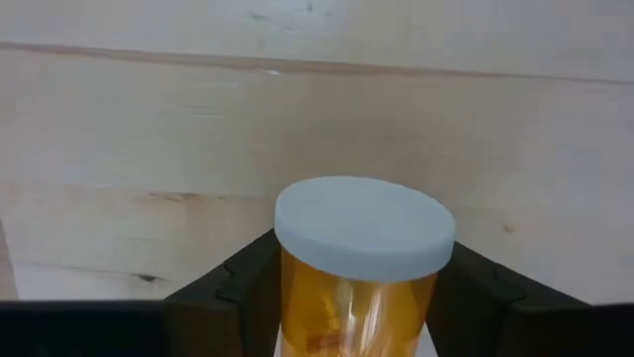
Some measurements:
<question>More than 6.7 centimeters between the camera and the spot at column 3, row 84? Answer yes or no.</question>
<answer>Yes</answer>
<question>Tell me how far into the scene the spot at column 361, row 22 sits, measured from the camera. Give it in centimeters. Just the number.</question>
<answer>8.6</answer>
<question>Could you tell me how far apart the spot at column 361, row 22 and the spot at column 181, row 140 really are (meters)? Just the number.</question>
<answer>0.061</answer>
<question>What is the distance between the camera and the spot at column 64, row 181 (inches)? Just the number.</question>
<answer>3.9</answer>
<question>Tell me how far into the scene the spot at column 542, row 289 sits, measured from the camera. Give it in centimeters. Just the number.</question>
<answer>6.2</answer>
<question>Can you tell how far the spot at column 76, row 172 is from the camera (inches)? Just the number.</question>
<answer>3.9</answer>
